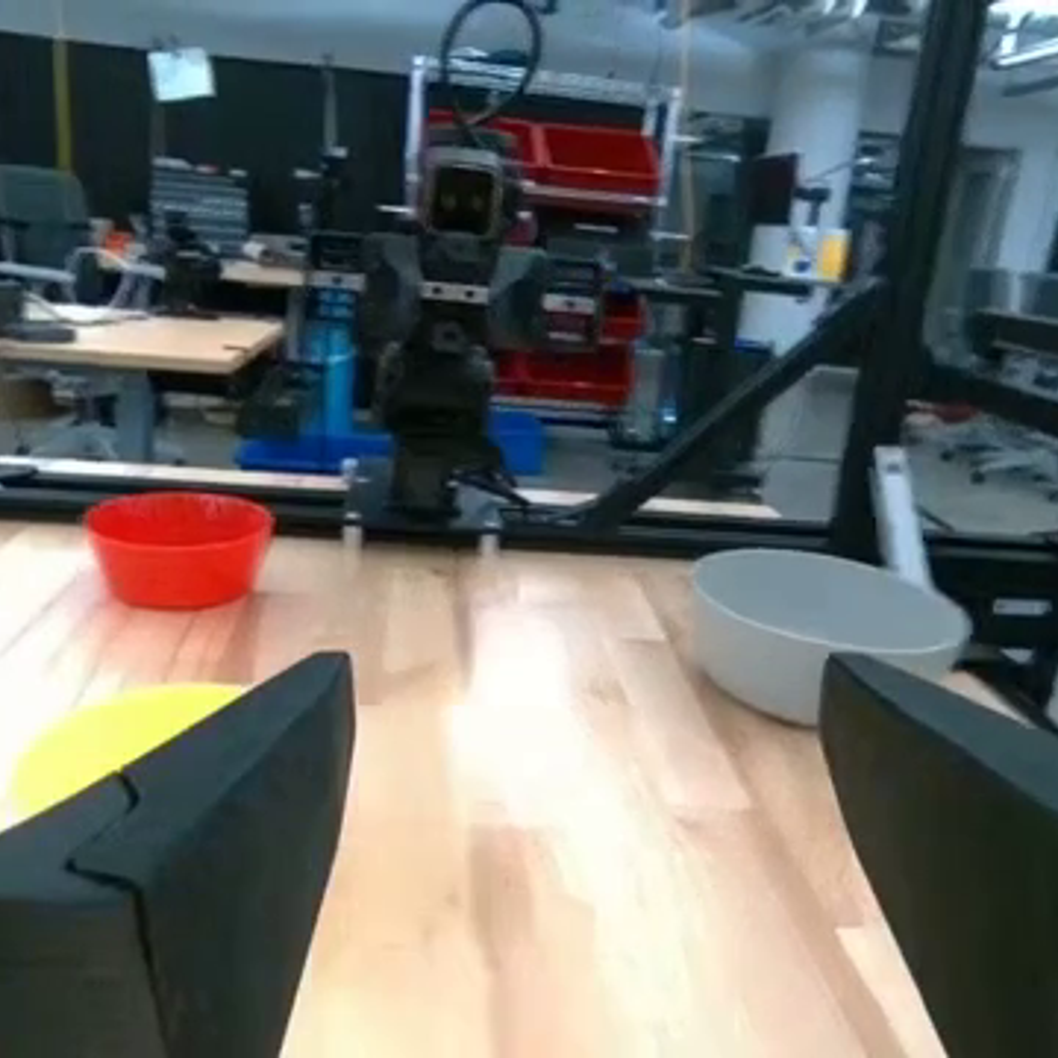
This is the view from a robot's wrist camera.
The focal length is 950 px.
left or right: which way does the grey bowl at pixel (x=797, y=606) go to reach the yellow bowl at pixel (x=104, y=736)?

left

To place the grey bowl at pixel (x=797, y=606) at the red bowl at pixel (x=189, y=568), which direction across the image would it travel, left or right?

left

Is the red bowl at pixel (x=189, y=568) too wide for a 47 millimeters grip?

yes

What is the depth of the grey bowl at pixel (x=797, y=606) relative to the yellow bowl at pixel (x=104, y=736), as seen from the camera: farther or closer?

farther

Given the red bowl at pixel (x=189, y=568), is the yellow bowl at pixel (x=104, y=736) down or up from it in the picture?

down

